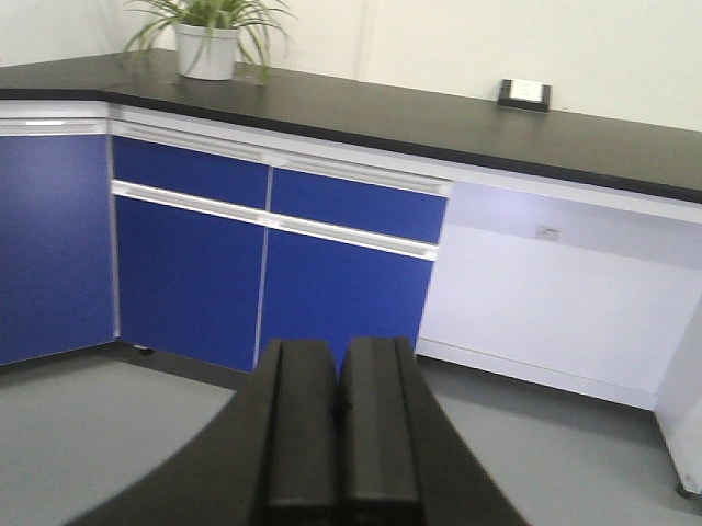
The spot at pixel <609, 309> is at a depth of 1.49 metres.
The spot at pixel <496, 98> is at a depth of 1.69 metres.
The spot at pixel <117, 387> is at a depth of 1.44 metres.
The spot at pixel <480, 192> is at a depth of 1.45 metres.
